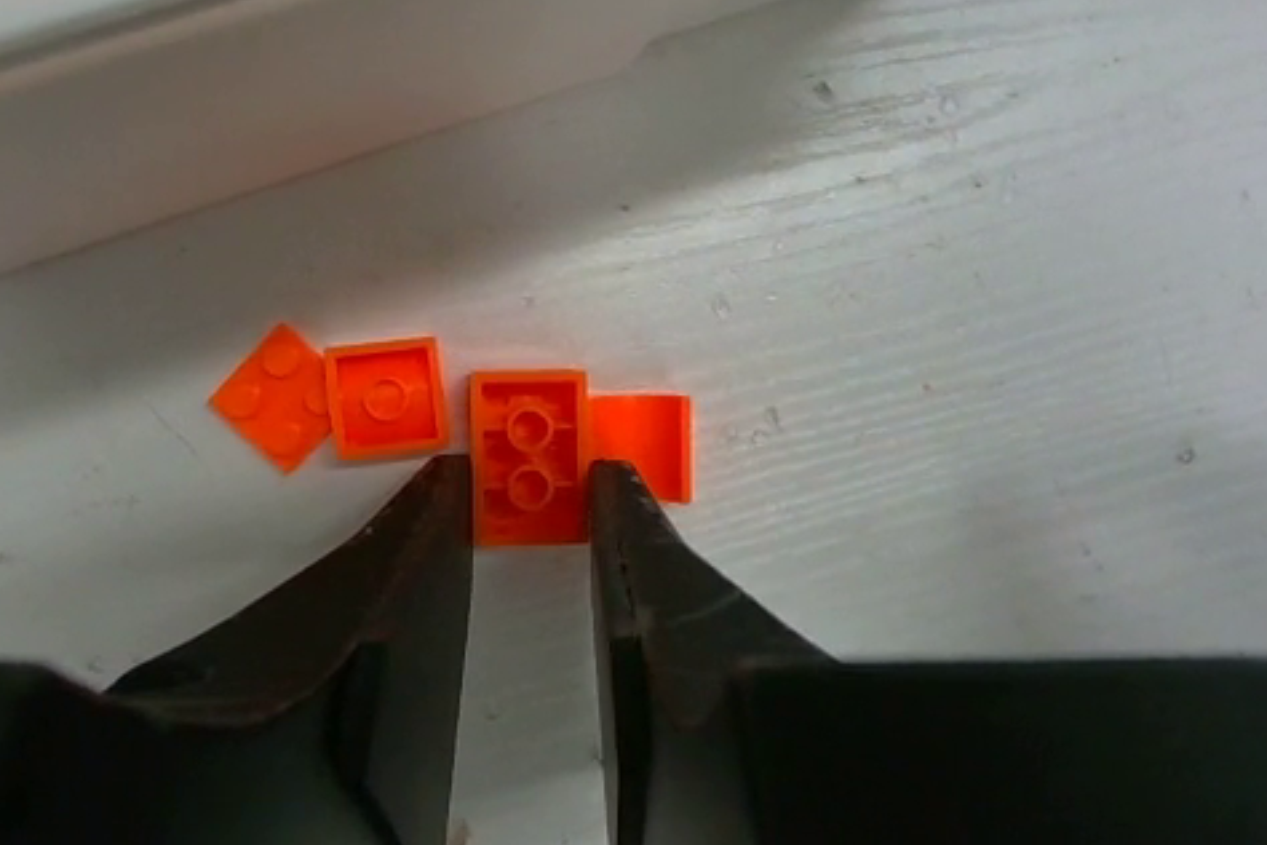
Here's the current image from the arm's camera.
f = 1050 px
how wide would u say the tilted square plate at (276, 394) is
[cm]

That'd be about 1.6 cm.

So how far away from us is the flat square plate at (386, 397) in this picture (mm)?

About 151 mm.

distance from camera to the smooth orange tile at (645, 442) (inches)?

That's 6.1 in.

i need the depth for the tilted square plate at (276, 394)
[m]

Roughly 0.152 m.

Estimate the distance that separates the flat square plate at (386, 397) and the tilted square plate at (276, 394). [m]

My estimate is 0.016 m.

